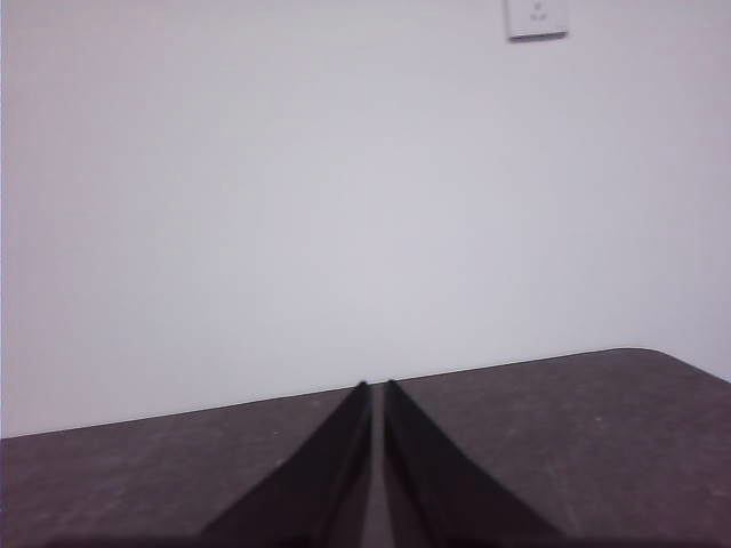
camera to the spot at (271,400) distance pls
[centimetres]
74
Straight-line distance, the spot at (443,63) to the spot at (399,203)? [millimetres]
198
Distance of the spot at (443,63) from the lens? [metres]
0.71
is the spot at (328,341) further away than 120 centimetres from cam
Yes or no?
No
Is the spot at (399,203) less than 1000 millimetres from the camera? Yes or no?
Yes
